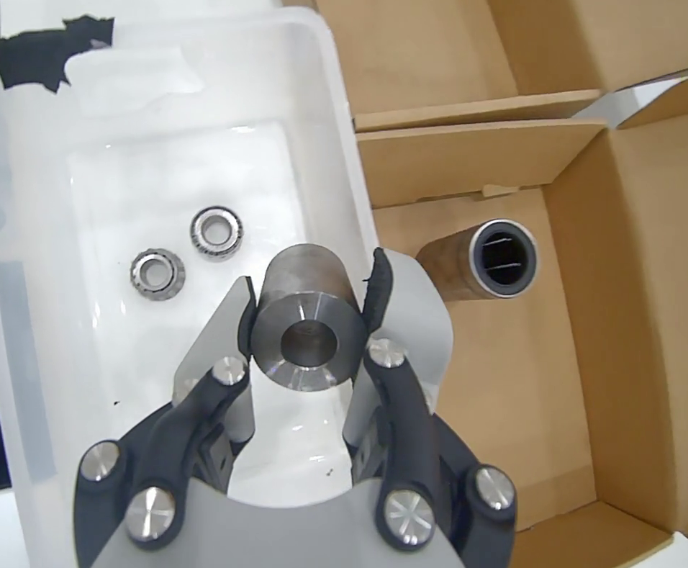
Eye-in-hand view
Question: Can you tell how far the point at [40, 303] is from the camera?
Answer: 21.5 cm

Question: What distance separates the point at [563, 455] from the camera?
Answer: 30.7 cm

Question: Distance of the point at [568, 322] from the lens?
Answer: 31.5 cm

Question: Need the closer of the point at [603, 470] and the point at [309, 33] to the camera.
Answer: the point at [309, 33]

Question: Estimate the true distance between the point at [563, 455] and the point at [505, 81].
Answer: 33.2 cm

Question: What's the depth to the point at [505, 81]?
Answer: 32.2 cm

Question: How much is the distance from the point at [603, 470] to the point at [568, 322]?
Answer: 12.8 cm

